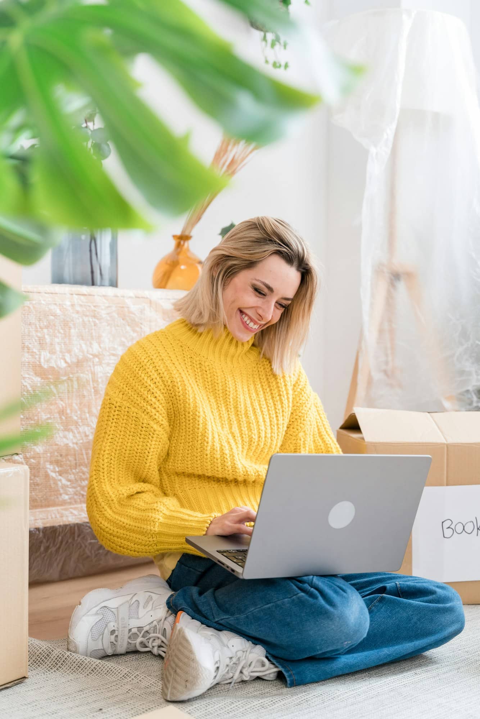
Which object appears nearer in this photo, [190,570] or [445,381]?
[190,570]

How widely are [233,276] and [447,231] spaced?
76 cm

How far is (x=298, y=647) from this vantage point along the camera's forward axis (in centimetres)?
103

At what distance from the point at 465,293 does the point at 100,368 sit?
3.01ft

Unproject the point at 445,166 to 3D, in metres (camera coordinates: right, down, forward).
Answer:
(0.51, -0.48, 1.74)

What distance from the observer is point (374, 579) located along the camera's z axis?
3.98ft

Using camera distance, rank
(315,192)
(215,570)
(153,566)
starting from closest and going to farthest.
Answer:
1. (215,570)
2. (153,566)
3. (315,192)

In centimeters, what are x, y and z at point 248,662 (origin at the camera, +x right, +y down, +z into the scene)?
(1, 45, 104)

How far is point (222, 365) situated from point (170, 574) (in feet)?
1.24

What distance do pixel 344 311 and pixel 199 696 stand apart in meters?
1.47

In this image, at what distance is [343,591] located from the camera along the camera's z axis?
1.08 meters

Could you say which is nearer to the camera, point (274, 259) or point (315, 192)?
point (274, 259)

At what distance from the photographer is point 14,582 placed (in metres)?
0.98

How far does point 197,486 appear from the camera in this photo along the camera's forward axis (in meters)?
1.22

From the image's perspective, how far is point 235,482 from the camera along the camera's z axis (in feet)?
4.06

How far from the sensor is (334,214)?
7.55 ft

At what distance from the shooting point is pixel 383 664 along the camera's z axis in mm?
1145

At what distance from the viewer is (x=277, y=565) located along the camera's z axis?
1.01 m

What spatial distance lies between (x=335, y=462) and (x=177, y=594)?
0.37m

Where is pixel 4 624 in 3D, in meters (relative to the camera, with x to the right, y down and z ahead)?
(-0.33, 0.37, 0.97)

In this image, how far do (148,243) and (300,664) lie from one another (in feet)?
3.84

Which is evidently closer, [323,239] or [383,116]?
[383,116]

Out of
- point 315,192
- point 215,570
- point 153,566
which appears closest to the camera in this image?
point 215,570
